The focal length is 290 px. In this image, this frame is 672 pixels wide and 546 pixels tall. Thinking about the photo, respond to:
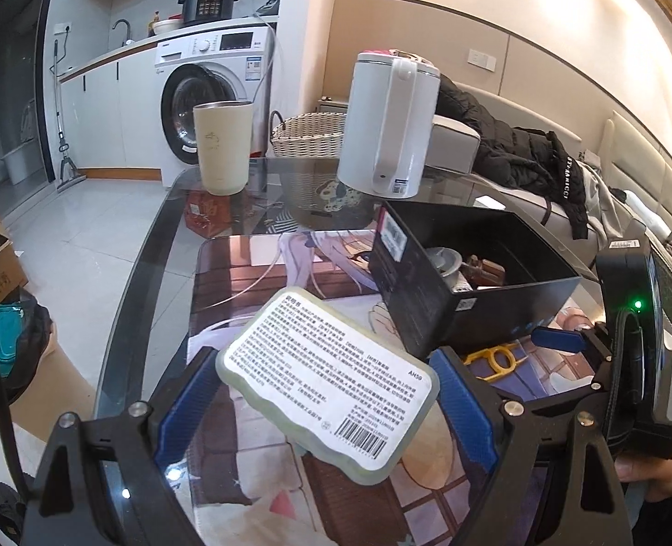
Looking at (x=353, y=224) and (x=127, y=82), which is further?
(x=127, y=82)

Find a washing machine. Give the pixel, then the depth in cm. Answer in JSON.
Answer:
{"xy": [211, 93], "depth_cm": 87.8}

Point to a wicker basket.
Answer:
(308, 132)

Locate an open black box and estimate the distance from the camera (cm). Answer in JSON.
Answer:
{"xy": [472, 269], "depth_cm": 26.7}

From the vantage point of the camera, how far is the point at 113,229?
1050 mm

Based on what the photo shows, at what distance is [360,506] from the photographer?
115mm

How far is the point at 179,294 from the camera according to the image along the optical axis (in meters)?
0.219

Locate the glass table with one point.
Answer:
(144, 250)

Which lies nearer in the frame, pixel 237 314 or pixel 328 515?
pixel 328 515

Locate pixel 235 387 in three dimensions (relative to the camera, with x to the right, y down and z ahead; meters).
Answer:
(-0.038, 0.043, 0.096)

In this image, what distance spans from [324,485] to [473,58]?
1.845 m

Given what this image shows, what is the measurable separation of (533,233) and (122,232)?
57.17 inches

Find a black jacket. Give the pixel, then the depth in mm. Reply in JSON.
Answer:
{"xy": [509, 149], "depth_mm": 989}

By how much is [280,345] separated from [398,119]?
0.314m

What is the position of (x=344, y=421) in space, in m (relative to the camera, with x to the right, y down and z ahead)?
(0.003, 0.050, 0.087)

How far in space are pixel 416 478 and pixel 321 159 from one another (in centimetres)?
54.7

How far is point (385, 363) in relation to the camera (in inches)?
4.00

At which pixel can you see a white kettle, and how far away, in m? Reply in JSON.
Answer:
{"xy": [387, 123], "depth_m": 0.314}

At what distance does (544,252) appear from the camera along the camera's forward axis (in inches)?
9.35

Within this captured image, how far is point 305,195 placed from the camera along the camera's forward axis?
15.60 inches

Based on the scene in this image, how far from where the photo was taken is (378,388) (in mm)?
95

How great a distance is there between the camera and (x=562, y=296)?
0.654ft

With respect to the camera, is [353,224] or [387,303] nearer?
[387,303]
